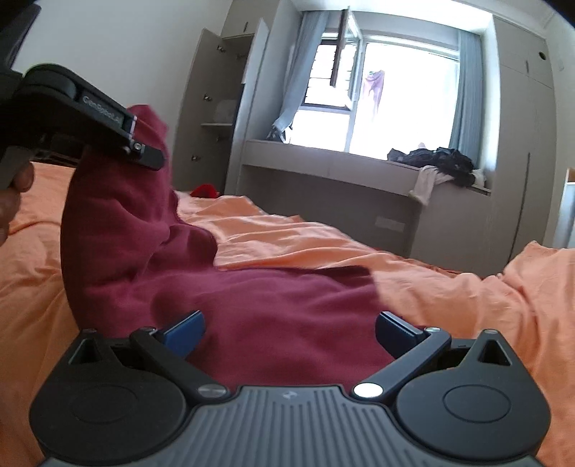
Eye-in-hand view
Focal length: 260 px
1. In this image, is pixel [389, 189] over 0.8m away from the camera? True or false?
true
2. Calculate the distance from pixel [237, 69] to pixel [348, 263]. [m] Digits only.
2.56
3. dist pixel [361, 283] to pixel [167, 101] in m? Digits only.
2.09
